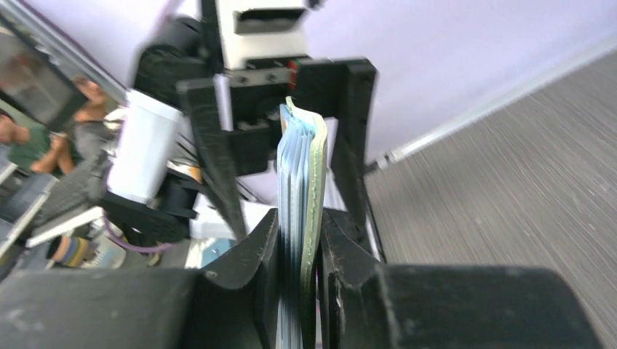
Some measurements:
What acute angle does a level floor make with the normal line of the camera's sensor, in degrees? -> 34
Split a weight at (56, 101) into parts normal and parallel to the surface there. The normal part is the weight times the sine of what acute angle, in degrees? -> 9
